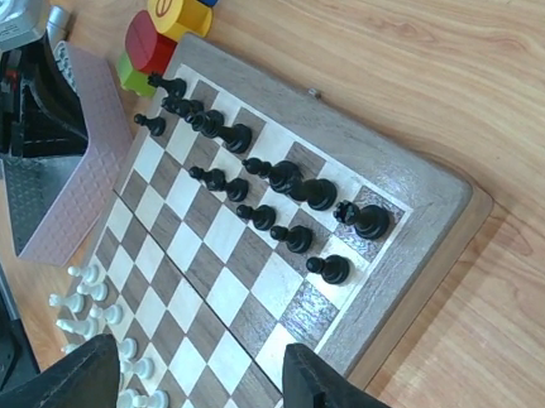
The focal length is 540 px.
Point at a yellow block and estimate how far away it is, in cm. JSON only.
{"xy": [182, 15], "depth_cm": 43.1}
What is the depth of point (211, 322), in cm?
35.7
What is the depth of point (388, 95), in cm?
30.7
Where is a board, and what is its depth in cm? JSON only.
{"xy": [175, 246], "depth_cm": 39.8}
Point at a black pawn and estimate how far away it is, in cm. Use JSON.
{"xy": [330, 268], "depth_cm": 28.3}
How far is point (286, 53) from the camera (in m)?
0.375
